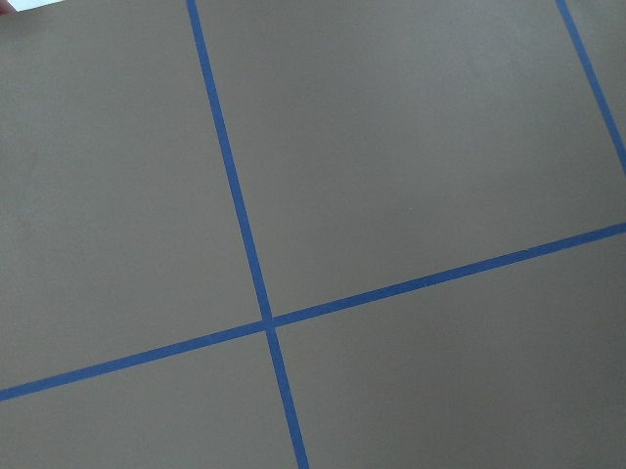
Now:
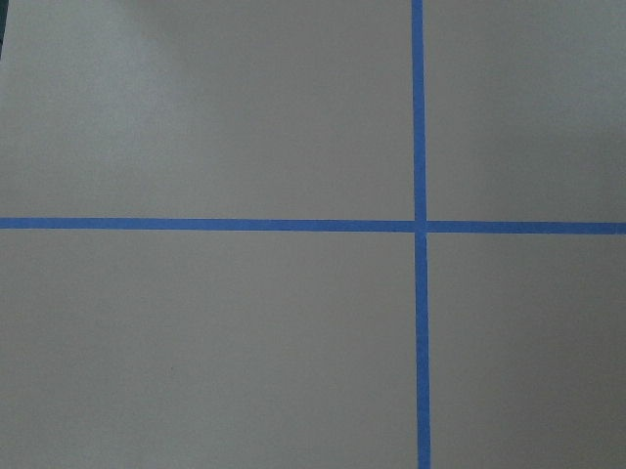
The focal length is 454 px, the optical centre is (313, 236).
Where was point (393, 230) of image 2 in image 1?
[247, 333]
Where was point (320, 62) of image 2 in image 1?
[147, 199]
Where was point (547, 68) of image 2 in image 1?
[341, 160]
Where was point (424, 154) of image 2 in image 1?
[257, 260]
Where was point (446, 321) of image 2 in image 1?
[309, 401]
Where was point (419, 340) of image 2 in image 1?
[291, 424]
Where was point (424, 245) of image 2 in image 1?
[276, 340]
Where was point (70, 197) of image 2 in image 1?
out of view
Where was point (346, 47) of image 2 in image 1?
[167, 180]
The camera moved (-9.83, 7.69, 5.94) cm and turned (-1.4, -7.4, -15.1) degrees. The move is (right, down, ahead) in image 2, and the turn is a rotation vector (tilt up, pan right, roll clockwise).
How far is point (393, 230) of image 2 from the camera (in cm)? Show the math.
In image 1: (247, 333)
Lens distortion: small
Without the rotation = (247, 333) rotated by (1.4, 7.4, 15.1) degrees = (285, 308)
Disparity in x = 285 − 393 = -108 px
Pixels from centre = 285 − 313 = -28 px
Depth = (focal length × move right − pixels from centre × move ahead) / disparity = (454 × (-9.83) − (-28) × 5.94) / (-108) = (-4462.82 − (-166.32)) / (-108) = -4296.5 / (-108) = 39.8 cm
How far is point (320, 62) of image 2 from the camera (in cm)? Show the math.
In image 1: (147, 199)
Lens distortion: small
Without the rotation = (147, 199) rotated by (1.4, 7.4, 15.1) degrees = (226, 156)
Disparity in x = 226 − 320 = -94 px
Pixels from centre = 226 − 313 = -87 px
Depth = (focal length × move right − pixels from centre × move ahead) / disparity = (454 × (-9.83) − (-87) × 5.94) / (-94) = (-4462.82 − (-516.78)) / (-94) = -3946.04 / (-94) = 42.0 cm
